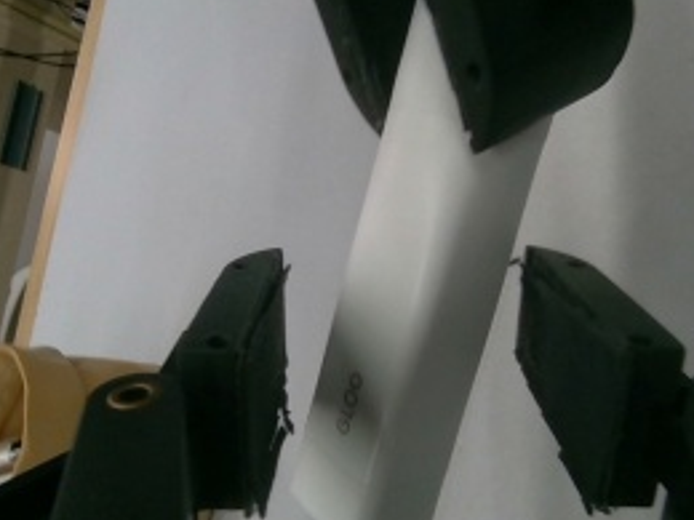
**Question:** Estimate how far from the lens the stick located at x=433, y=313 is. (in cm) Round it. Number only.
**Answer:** 8

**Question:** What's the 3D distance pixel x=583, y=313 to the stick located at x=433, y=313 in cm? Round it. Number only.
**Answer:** 2

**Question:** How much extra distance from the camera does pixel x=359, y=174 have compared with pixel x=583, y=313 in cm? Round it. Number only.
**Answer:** 13

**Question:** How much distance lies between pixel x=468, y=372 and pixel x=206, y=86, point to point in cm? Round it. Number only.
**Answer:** 26

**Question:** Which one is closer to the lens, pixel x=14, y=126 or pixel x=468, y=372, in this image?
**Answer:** pixel x=468, y=372

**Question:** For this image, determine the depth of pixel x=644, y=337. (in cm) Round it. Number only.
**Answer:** 7

